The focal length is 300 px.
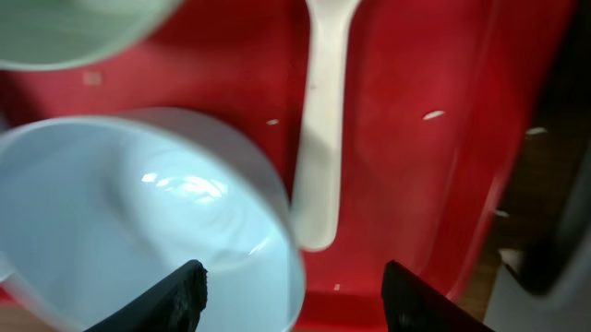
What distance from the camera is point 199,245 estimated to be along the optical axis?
0.511 feet

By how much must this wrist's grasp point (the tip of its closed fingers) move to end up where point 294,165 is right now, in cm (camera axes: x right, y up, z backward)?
(0.1, 3.5, -4.7)

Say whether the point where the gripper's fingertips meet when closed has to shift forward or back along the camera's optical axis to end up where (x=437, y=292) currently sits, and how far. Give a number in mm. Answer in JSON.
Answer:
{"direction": "back", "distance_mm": 24}

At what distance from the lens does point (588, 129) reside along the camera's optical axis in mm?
119

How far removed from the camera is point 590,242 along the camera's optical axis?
0.140 meters

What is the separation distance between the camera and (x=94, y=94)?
0.137 meters

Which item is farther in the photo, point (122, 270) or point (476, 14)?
point (122, 270)

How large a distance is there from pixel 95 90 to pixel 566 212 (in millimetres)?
224

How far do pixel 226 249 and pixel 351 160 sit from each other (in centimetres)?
7.8

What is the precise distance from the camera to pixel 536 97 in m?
0.116

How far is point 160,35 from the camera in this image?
0.122 meters

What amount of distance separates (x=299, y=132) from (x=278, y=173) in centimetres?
2.4

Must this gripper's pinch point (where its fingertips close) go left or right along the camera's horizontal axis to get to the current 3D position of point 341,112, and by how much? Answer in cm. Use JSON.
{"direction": "right", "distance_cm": 2.0}

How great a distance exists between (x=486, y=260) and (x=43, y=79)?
23.3 centimetres

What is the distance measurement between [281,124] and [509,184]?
0.347 feet

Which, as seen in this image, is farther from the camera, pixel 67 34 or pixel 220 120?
pixel 220 120

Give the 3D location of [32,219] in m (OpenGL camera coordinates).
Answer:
(-0.098, -0.021, -0.112)

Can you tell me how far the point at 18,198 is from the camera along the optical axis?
111 mm

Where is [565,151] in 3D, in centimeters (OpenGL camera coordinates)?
(11.4, 0.6, -12.4)

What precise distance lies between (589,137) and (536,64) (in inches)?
1.62

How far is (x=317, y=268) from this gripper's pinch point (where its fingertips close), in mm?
81

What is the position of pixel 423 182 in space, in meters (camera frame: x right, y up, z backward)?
(0.061, -0.008, -0.138)

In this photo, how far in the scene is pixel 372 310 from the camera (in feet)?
0.557

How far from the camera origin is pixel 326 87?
0.388 ft

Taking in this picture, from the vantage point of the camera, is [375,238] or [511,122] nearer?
[511,122]
